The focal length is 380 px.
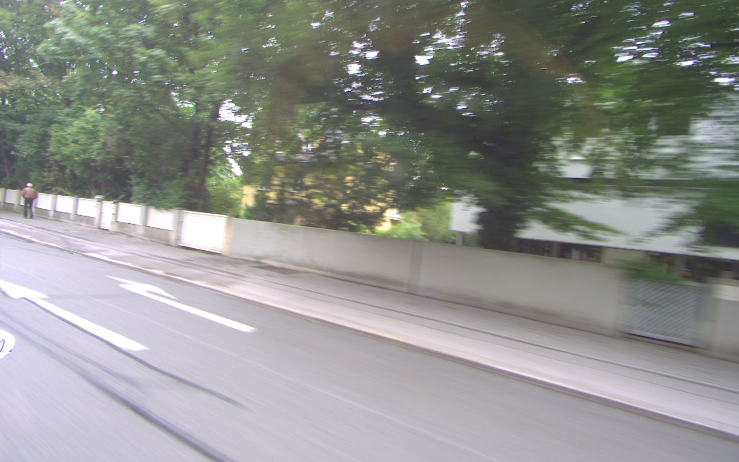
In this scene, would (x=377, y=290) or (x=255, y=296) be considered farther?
(x=377, y=290)

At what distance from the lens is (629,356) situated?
657 centimetres

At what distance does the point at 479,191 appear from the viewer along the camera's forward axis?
7814mm

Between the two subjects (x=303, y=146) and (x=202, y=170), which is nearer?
(x=303, y=146)

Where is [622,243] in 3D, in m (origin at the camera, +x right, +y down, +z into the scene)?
(11.30, 0.07, 17.08)

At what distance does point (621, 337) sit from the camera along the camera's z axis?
794cm

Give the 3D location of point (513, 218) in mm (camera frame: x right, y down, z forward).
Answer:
(4038, -627, 10755)

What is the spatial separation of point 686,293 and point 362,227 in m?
13.3

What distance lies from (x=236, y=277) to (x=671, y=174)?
9533 millimetres

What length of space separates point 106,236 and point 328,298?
1343cm

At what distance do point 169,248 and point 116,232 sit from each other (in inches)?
205

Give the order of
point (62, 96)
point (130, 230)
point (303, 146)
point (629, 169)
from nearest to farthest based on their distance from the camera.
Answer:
point (629, 169) → point (303, 146) → point (130, 230) → point (62, 96)

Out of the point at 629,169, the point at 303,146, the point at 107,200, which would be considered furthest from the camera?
the point at 107,200

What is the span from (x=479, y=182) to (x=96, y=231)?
18610mm

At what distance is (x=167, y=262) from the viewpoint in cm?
1169

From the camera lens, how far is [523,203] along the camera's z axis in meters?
10.0

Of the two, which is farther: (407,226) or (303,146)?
(407,226)

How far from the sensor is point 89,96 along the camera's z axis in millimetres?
13171

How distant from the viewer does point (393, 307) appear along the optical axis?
831 cm

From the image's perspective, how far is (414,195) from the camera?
1073 centimetres

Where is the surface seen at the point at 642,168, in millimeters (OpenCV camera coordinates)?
(4736, -1218, 6617)

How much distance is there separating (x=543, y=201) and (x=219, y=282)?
29.1 feet

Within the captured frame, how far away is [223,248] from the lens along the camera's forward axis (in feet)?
47.8
